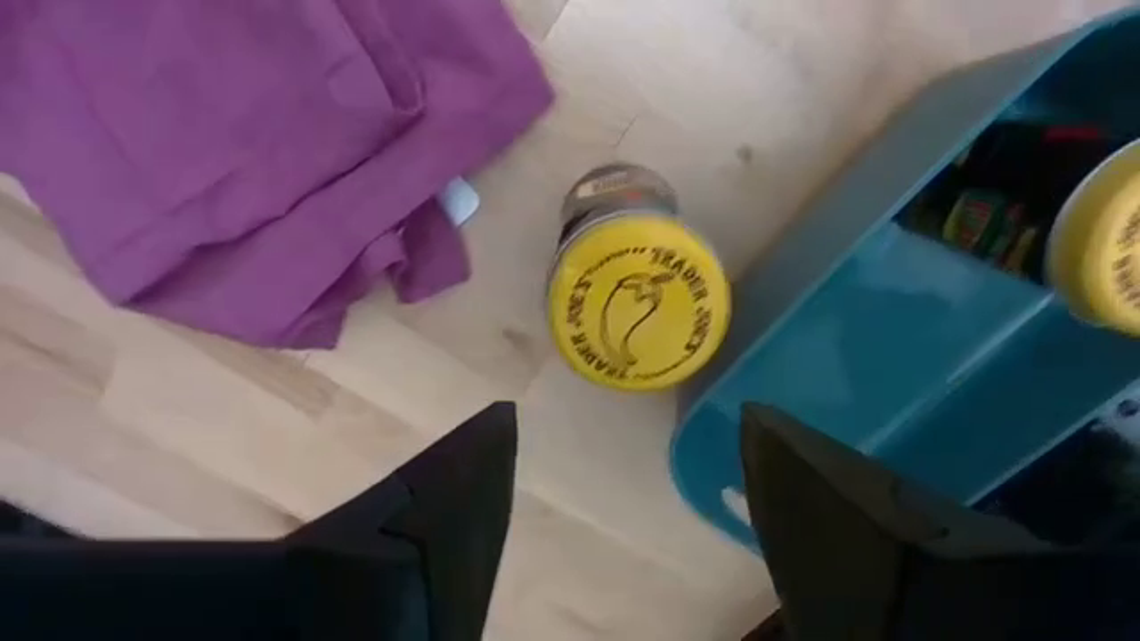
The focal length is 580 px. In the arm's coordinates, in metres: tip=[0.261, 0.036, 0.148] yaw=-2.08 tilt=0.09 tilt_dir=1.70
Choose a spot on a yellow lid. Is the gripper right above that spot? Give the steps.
Yellow lid: at (636, 298)
Where the gripper would land: (628, 323)
Gap right in the picture ≈ 0.002 m
Gap up in the picture ≈ 0.007 m
Picture right, in the arm's axes = (cos(yaw), sin(yaw)) = (cos(-2.08), sin(-2.08)) = (-0.487, -0.873)
Picture up, in the arm's axes = (-sin(yaw), cos(yaw)) = (0.873, -0.487)
Move = gap right × picture right + gap up × picture up = 0.002 × (-0.487, -0.873) + 0.007 × (0.873, -0.487) = (0.005, -0.005) m
New position = tip + move = (0.261, 0.036) + (0.005, -0.005) = (0.266, 0.031) m
Distance to move = √(0.005² + (-0.005)²) = 0.007 m
Lined up (within 0.02 m)? 0.007 < 0.02, so yes
